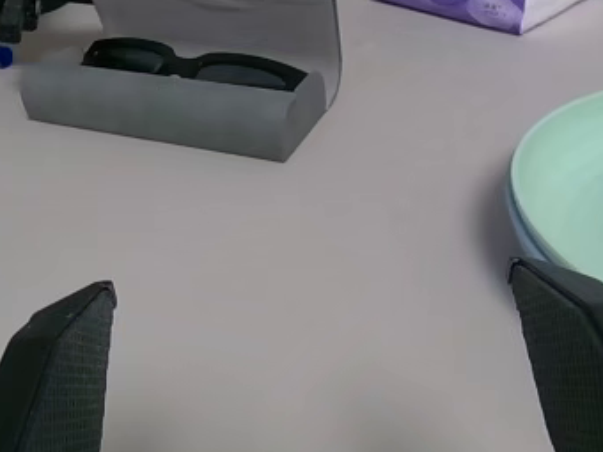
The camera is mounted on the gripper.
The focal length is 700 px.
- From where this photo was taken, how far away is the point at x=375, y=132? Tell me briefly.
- The camera sees the point at x=375, y=132 at a depth of 36.1 centimeters.
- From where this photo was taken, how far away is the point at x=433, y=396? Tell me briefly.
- The camera sees the point at x=433, y=396 at a depth of 22.1 centimeters.
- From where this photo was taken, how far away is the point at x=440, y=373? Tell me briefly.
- The camera sees the point at x=440, y=373 at a depth of 22.9 centimeters.
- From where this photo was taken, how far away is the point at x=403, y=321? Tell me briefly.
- The camera sees the point at x=403, y=321 at a depth of 24.8 centimeters.
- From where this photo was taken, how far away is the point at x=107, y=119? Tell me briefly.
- The camera sees the point at x=107, y=119 at a depth of 36.7 centimeters.
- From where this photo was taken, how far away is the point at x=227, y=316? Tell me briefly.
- The camera sees the point at x=227, y=316 at a depth of 25.2 centimeters.
